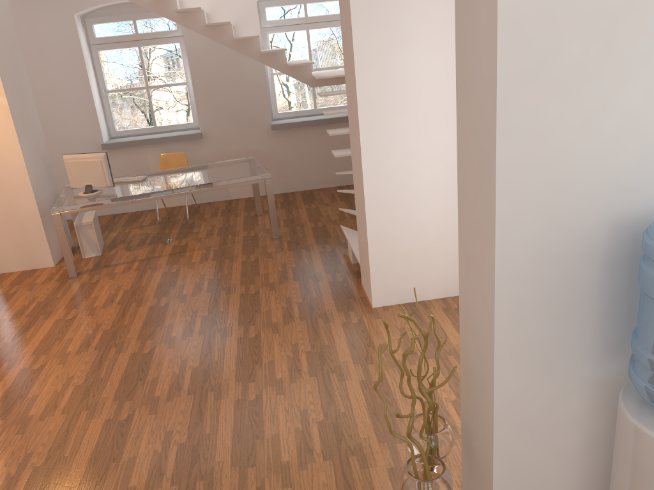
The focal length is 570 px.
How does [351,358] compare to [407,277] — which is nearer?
[351,358]

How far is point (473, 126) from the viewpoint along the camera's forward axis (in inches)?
72.4

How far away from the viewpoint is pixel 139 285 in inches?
216

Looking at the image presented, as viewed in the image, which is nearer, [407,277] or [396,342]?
[396,342]

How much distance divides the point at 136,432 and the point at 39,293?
282cm

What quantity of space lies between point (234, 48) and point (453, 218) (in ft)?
12.8

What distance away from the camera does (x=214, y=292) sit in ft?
16.9

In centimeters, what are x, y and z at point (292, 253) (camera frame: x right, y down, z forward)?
(-36, 9, 589)

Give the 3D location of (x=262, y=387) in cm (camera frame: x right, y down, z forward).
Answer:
(-42, 93, 367)

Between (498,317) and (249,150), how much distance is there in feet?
21.3

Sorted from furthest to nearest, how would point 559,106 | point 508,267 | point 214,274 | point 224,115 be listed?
1. point 224,115
2. point 214,274
3. point 508,267
4. point 559,106

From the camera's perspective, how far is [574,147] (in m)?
1.71

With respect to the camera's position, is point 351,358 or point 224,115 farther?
point 224,115

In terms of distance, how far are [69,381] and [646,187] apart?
3740 millimetres

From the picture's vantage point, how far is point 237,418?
134 inches

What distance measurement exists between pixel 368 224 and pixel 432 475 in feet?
7.69

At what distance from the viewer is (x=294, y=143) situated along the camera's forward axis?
799 centimetres

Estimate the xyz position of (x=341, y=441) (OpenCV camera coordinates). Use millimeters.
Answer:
(79, 1082, 3122)

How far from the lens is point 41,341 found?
15.0 ft

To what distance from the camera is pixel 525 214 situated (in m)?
1.77

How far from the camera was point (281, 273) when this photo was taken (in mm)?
5425

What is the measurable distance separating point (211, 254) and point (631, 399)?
4832 mm

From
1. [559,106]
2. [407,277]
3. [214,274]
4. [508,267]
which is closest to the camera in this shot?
[559,106]
